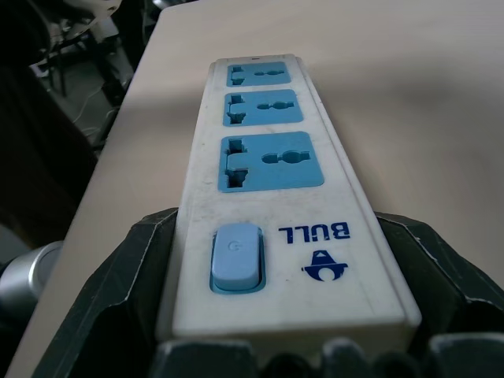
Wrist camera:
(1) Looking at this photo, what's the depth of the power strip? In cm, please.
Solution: Around 7.1cm.
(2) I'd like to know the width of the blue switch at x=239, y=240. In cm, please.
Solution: Around 1.1cm.
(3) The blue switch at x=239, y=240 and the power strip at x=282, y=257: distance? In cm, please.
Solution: Around 1.1cm.
